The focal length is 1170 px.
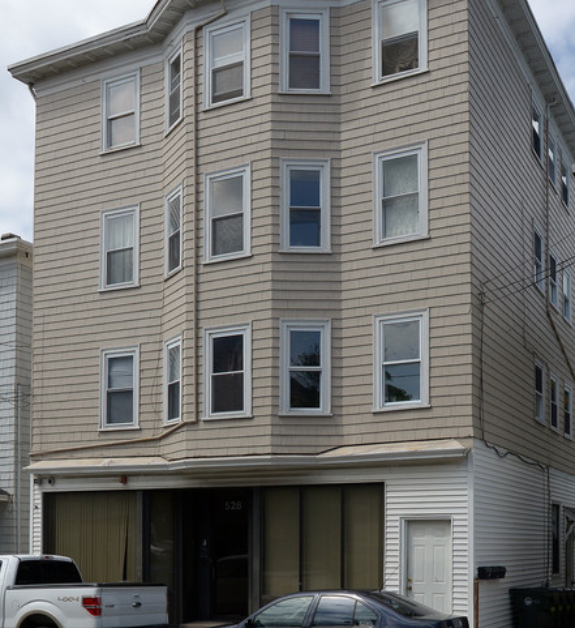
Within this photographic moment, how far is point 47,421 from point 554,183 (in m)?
13.6

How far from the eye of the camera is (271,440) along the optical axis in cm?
2125

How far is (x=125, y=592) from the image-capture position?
17418 mm

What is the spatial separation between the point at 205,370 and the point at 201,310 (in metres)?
1.16

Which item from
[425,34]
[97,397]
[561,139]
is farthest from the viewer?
[561,139]

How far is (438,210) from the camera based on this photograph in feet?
67.9

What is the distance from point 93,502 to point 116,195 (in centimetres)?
657

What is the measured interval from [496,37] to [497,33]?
0.51 feet

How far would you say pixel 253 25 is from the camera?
22.5 metres

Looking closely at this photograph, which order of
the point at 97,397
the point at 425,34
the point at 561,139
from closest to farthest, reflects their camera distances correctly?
the point at 425,34, the point at 97,397, the point at 561,139

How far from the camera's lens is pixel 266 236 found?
21.8m

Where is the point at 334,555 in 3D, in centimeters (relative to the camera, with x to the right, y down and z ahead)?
(85, 434, 2121)

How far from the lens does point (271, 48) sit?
873 inches

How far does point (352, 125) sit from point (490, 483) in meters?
7.06

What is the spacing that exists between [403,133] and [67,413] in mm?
9708

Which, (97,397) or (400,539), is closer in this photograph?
(400,539)

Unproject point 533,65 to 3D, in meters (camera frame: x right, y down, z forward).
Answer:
(5.56, -5.59, 26.14)

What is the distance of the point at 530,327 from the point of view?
2501 cm

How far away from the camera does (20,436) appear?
29.7m

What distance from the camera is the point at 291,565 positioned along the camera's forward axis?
21.6 metres

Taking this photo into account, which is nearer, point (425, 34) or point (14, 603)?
point (14, 603)

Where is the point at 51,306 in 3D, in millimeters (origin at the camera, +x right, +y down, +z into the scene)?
(-5260, -177, 26106)
